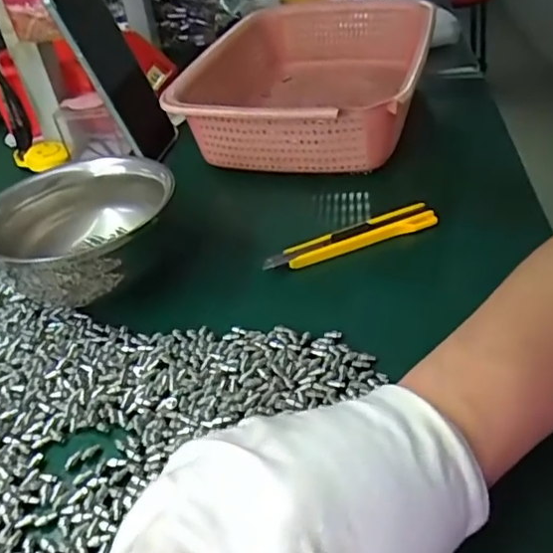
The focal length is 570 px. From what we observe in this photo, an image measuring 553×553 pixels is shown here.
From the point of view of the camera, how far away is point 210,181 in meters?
0.531

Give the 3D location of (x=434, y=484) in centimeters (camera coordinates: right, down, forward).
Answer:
(5.4, 7.1, 19.5)

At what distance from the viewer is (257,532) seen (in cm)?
17.8

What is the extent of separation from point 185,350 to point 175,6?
62.7cm

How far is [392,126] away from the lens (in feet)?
1.463

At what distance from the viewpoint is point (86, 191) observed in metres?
0.412

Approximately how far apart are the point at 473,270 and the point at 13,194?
322 mm

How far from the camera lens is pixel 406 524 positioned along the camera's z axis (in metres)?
0.188

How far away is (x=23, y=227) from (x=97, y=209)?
0.178ft

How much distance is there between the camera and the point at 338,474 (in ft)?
0.614

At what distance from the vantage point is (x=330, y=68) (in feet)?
2.216

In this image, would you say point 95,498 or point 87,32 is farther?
point 87,32

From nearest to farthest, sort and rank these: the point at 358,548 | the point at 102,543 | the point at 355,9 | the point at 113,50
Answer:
the point at 358,548
the point at 102,543
the point at 113,50
the point at 355,9

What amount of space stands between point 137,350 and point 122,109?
0.262 m

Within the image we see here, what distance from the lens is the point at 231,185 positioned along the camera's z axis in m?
0.521

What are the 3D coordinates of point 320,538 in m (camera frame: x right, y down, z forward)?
(0.014, 0.079, 0.176)

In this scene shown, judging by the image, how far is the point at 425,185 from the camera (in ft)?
1.517

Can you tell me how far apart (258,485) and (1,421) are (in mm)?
191

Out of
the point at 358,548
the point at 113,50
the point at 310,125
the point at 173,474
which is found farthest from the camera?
the point at 113,50

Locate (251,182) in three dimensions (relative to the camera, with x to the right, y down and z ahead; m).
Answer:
(-0.022, -0.084, 0.513)

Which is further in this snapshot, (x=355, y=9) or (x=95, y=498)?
(x=355, y=9)

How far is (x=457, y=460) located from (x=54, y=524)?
0.184 meters
